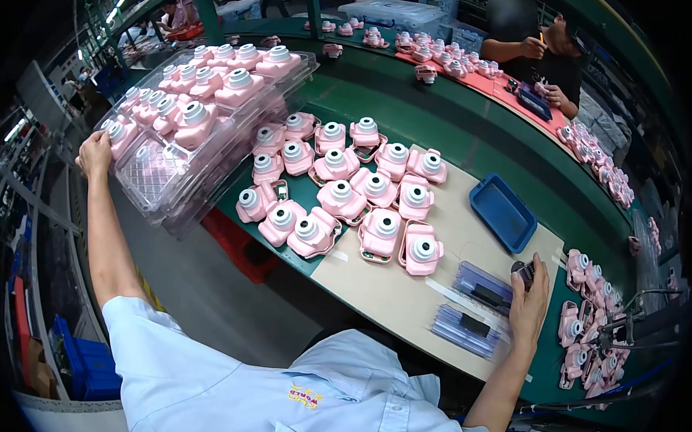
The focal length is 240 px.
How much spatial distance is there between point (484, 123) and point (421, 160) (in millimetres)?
311

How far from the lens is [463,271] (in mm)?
362

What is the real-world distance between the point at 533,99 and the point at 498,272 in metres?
0.78

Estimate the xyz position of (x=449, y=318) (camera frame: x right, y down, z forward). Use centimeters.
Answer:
(16.5, 16.0, 32.4)

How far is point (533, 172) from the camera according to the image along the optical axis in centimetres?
49.0

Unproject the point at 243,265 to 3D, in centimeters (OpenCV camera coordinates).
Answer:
(-44.7, 21.6, 94.9)

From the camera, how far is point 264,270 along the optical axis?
40.52 inches

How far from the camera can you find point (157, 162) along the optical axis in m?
0.28

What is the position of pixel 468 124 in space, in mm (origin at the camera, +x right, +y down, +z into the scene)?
(328, -246, 541)

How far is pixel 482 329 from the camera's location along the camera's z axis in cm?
30.3

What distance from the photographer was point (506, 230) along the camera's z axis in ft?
1.28

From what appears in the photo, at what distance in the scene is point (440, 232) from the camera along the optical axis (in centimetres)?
40.8

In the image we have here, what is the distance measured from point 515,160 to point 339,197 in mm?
490

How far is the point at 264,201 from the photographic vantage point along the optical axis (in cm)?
40.0

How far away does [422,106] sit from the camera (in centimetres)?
56.3
